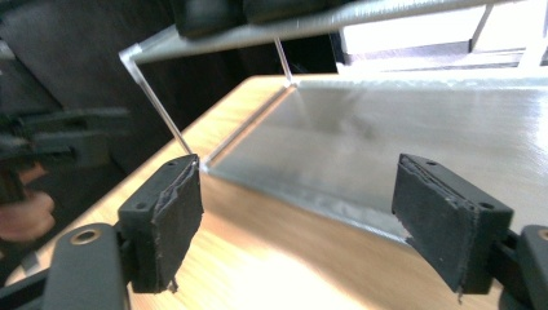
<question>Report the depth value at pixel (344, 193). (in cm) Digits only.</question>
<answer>30.7</answer>
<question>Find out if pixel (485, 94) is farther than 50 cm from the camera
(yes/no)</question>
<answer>No</answer>
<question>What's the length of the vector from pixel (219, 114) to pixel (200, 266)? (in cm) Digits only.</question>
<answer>36.5</answer>
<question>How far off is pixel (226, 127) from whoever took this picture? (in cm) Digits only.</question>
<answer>53.9</answer>
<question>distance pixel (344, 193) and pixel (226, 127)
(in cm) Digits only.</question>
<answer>30.2</answer>
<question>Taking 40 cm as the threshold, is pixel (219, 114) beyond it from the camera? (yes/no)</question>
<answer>Yes</answer>
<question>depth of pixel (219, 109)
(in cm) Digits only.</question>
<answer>62.3</answer>
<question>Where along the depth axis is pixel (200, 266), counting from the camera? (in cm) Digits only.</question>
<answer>30.7</answer>
